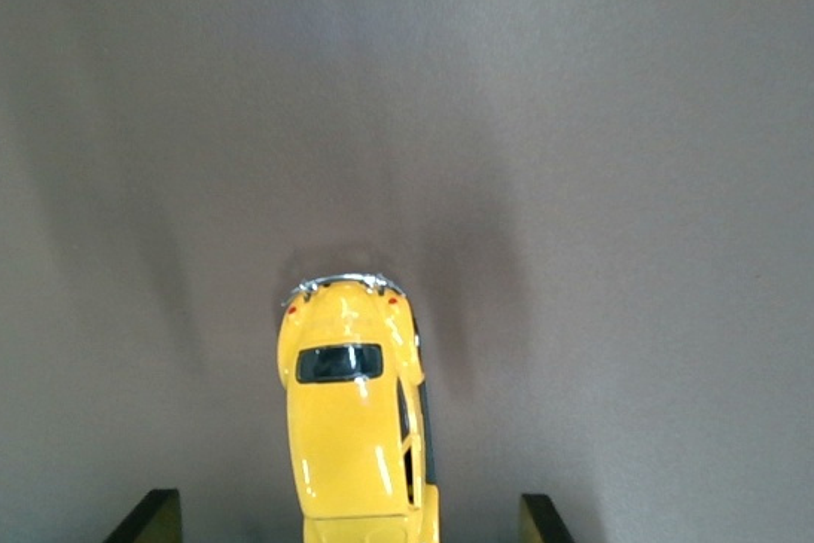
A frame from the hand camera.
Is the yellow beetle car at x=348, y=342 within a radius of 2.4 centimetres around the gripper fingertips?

No.

